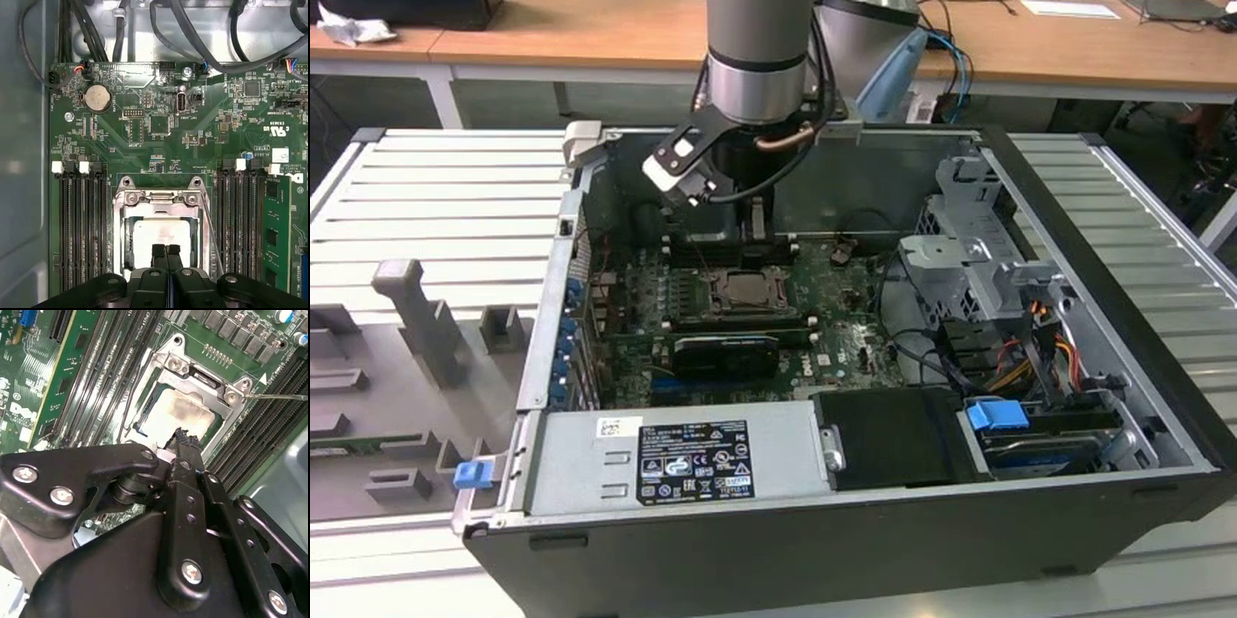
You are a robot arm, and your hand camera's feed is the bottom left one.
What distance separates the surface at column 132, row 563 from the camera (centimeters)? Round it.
6 centimeters

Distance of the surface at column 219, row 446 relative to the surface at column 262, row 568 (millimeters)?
137 millimeters

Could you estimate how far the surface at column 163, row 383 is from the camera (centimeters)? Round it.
17 centimeters

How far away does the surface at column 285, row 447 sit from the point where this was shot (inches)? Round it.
8 inches

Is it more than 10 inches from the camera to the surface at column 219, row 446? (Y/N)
N

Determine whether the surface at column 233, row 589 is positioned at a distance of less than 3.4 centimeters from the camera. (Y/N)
N

